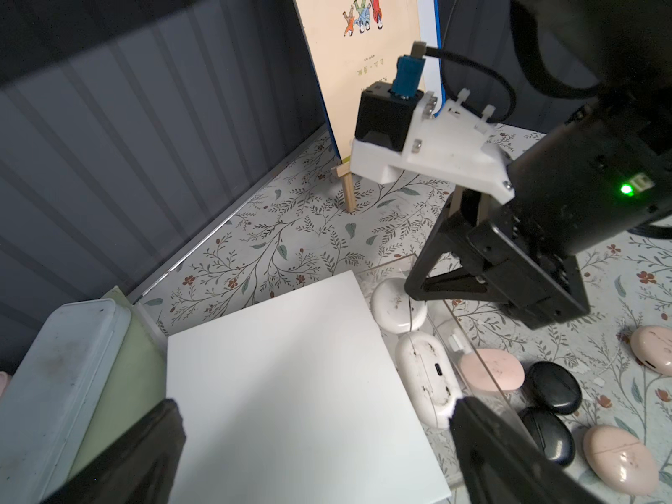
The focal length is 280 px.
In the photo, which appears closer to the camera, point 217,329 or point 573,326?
point 217,329

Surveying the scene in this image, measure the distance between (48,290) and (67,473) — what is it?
25.2cm

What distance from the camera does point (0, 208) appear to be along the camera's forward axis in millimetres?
286

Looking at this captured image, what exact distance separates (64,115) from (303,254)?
13.10 inches

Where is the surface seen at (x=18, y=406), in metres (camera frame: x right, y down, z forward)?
(-0.277, 0.126, 0.225)

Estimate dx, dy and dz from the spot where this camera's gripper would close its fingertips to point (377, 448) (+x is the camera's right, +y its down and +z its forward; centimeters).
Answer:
(3.2, 6.1, 7.9)

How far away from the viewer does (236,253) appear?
45.7 cm

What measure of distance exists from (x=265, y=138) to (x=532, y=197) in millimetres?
517

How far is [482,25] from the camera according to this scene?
0.562 meters

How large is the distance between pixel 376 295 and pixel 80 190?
39.1cm

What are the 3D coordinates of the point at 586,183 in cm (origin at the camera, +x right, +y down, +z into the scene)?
(10.6, -2.7, 13.0)

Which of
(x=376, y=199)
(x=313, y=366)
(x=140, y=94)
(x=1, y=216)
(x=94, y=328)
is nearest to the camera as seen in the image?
(x=313, y=366)

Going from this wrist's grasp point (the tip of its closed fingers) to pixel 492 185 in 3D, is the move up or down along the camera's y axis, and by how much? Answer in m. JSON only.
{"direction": "up", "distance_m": 0.081}

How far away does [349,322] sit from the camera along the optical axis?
8.72 inches

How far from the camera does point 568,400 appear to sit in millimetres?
294

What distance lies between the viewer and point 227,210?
20.96 inches

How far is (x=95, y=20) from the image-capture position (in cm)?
29.2

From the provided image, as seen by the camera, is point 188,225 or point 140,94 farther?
point 188,225

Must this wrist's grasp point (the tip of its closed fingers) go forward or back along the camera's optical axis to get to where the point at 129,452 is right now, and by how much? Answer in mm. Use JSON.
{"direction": "back", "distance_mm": 29}

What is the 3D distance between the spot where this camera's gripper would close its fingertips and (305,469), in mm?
104

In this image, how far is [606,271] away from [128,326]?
0.580m

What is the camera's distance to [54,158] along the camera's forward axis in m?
0.308

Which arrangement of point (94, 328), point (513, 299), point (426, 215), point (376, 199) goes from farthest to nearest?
point (376, 199), point (426, 215), point (94, 328), point (513, 299)

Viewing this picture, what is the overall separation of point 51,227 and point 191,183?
0.635 ft

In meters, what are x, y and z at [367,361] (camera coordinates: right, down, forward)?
(0.022, 0.073, 0.204)

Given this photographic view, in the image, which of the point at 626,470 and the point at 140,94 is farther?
the point at 140,94

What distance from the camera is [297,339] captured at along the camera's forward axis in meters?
0.216
